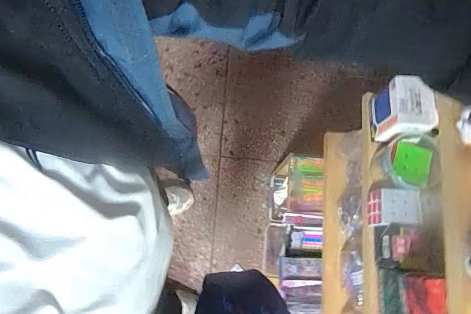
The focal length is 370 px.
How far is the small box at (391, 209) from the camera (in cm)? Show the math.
Edges: (367, 207), (421, 207)
True span ≈ 8.4 cm
Span in the image = 421 - 367 = 54 px
Distance from the camera = focal length × true span / span in the image = 370 × 8.4 / 54 = 57.6 cm
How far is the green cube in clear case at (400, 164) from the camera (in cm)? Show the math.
Edges: (371, 161), (435, 161)
True span ≈ 10.2 cm
Span in the image = 435 - 371 = 64 px
Distance from the camera = focal length × true span / span in the image = 370 × 10.2 / 64 = 59.0 cm
